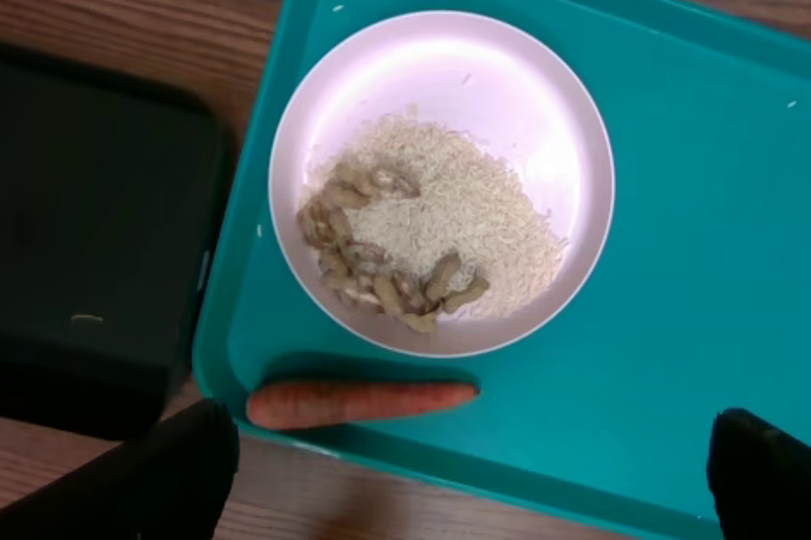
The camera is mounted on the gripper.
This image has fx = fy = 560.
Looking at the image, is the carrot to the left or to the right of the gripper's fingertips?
Left.
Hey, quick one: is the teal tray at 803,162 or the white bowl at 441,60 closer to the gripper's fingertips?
The white bowl.
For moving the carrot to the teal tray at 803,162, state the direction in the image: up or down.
Up.
